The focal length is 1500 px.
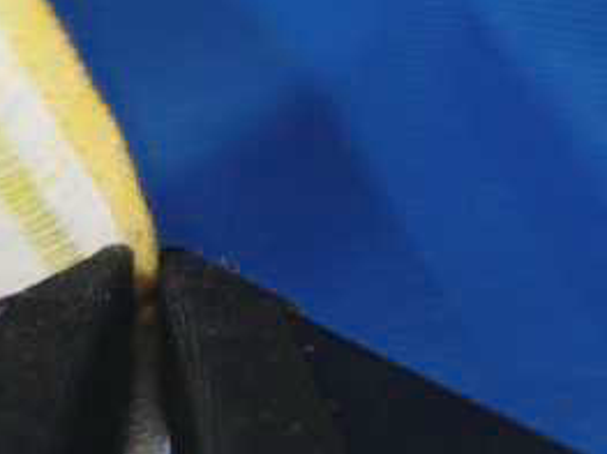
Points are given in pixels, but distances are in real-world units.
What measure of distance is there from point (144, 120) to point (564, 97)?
0.182 ft

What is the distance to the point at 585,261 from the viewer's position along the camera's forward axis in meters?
0.20

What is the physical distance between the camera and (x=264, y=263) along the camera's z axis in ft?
0.64

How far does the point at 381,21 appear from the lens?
0.663ft

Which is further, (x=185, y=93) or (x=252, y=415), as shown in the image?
(x=185, y=93)

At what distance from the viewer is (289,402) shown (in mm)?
101

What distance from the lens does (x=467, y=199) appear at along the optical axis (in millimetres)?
198

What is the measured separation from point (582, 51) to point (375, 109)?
29 mm

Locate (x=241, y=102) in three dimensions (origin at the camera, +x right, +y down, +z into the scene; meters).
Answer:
(-0.008, -0.016, 0.198)

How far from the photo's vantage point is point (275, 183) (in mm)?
196

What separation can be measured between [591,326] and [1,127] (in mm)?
79

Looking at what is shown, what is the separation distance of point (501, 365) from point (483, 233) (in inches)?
0.67

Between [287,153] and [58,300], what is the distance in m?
0.07

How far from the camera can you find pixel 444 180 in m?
0.20

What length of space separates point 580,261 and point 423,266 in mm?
20

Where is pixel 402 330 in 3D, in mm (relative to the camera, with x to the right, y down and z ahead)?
(13, 13, 194)

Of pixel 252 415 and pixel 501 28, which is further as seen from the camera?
pixel 501 28

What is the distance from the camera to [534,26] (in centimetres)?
20.4

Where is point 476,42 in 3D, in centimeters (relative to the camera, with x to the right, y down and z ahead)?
(2.3, -2.5, 20.3)

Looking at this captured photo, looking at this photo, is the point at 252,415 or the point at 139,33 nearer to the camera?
the point at 252,415

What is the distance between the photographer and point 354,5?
0.20 meters
